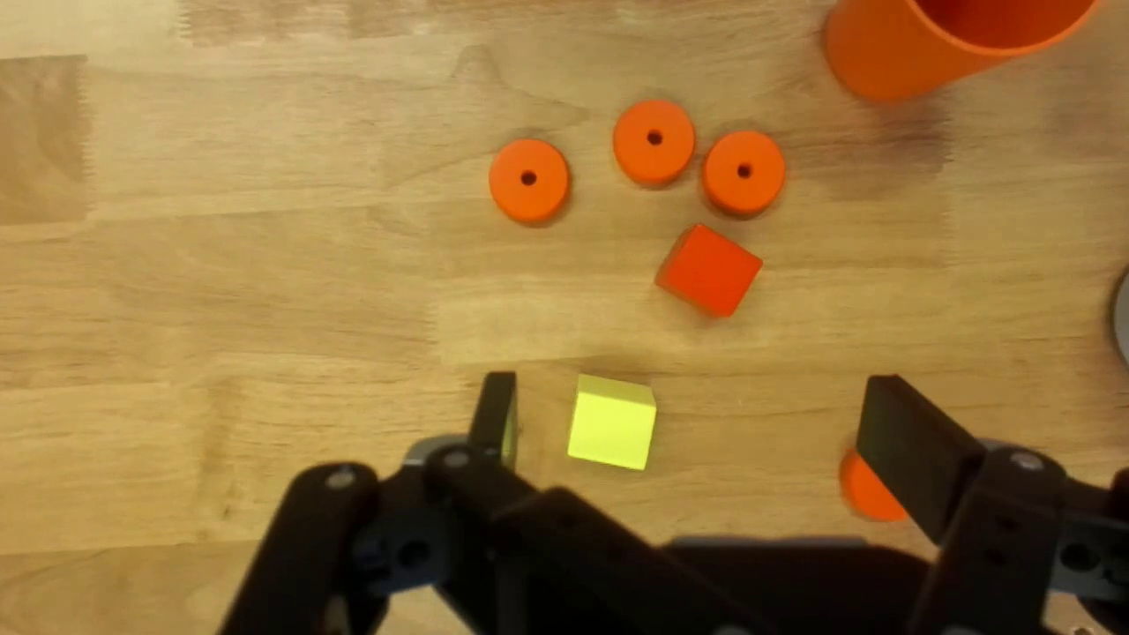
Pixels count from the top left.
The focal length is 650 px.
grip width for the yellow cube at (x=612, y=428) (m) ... 0.035
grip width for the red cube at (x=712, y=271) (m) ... 0.035
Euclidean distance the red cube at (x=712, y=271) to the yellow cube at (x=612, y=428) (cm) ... 7.8
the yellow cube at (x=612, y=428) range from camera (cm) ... 27.3
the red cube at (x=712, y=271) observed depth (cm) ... 26.8
